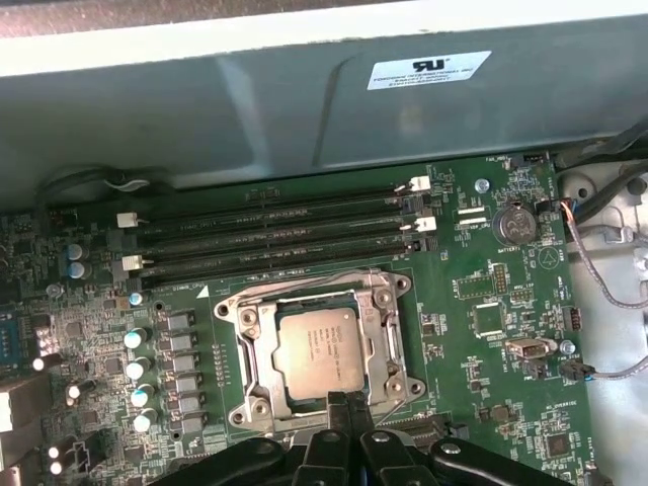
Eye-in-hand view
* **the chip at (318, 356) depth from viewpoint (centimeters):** 20
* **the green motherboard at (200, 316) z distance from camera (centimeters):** 20
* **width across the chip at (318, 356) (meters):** 0.04
